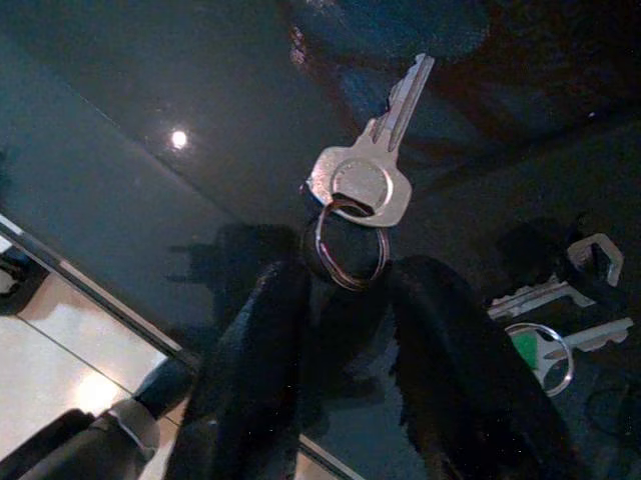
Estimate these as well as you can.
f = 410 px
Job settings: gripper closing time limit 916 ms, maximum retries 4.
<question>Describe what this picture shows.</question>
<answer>Two dark gripper fingers reach toward a silver key on a ring lying on a dark glossy surface, with more keys to the right and pale floor tiles at the lower left.</answer>
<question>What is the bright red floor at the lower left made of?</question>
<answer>The floor there is not bright red; it is pale and looks tiled.</answer>
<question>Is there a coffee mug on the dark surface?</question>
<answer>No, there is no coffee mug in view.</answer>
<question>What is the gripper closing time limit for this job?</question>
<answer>The gripper closing time limit is 916 ms.</answer>
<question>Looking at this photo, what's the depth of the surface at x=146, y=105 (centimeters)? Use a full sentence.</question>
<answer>Looking through the camera, the surface at x=146, y=105 is about 11.0 cm away.</answer>
